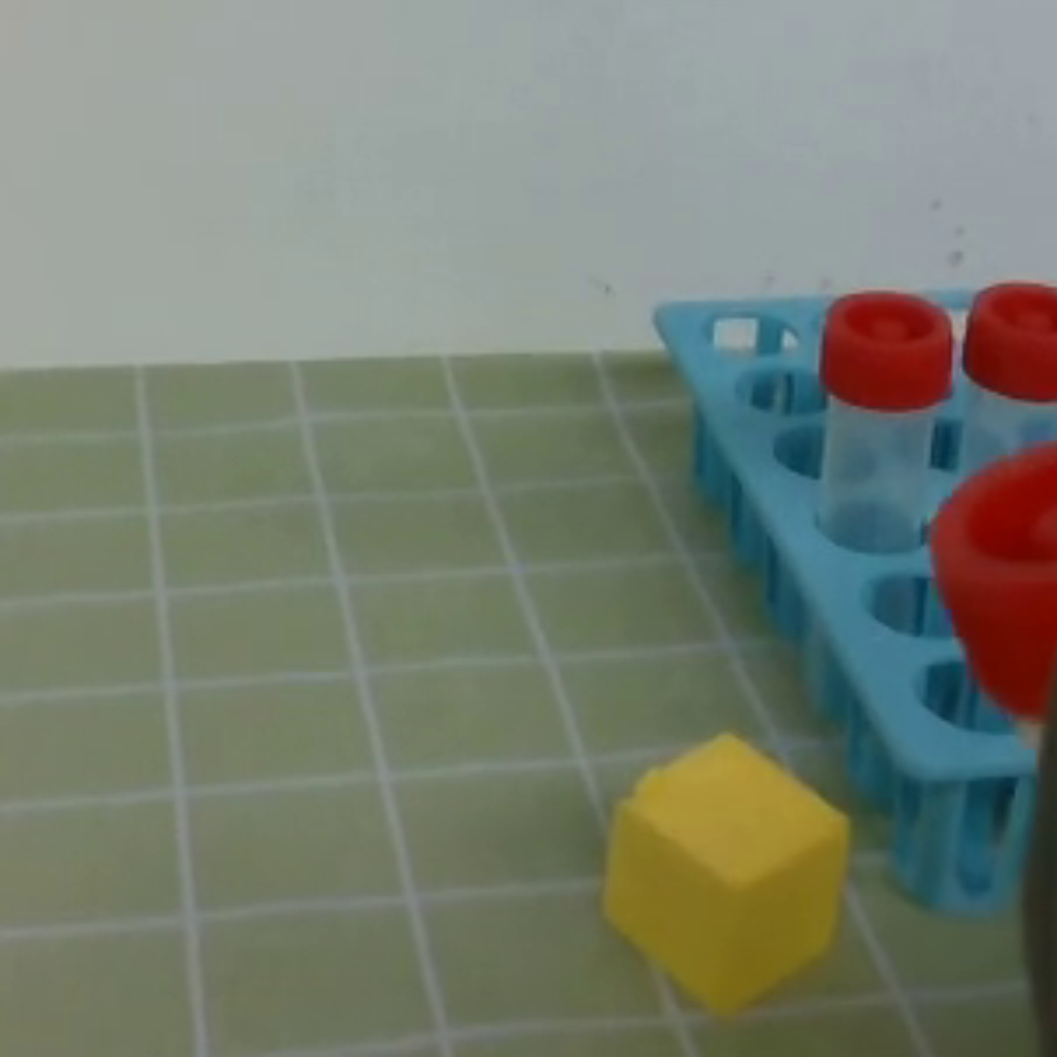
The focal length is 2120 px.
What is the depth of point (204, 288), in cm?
68.8
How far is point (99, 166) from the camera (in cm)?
66.4
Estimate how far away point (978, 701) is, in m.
0.477
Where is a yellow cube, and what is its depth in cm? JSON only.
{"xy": [729, 862], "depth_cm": 44.0}
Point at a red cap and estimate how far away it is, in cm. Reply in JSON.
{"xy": [887, 348], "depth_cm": 49.3}
